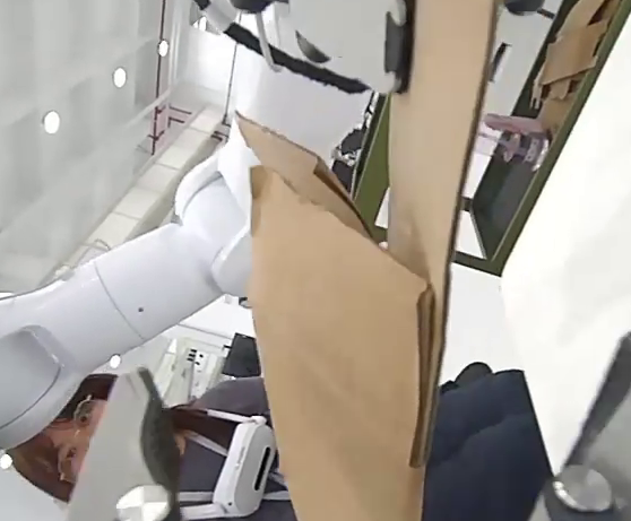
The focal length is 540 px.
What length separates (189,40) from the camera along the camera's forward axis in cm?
713.6

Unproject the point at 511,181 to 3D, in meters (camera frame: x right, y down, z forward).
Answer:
(0.393, -0.164, 1.108)

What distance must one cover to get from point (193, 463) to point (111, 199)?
6369 millimetres

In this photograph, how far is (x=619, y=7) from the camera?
80.2cm

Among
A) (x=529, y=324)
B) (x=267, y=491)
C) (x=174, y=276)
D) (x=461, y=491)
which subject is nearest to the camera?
(x=174, y=276)

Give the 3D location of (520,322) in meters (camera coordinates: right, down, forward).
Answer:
(0.225, 0.067, 0.583)

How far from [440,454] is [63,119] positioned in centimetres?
641.1

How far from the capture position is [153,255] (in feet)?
1.646

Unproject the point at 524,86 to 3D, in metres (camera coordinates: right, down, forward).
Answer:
(0.412, -0.352, 1.108)

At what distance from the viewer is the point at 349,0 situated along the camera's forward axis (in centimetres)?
11.0

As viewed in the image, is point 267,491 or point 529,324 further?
point 267,491

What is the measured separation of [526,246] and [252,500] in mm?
543

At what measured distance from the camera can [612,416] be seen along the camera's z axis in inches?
3.17

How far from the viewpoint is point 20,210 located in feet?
19.290

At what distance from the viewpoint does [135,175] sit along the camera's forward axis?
22.872 feet

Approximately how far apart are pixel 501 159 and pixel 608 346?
2.667 feet

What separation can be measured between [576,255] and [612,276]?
0.236 ft

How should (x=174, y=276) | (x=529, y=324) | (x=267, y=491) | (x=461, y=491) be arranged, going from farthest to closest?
1. (x=267, y=491)
2. (x=461, y=491)
3. (x=529, y=324)
4. (x=174, y=276)

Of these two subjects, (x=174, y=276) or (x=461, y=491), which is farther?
(x=461, y=491)

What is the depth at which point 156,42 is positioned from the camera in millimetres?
7302

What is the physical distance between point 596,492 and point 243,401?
91.5 centimetres

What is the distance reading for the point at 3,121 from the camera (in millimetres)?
5545
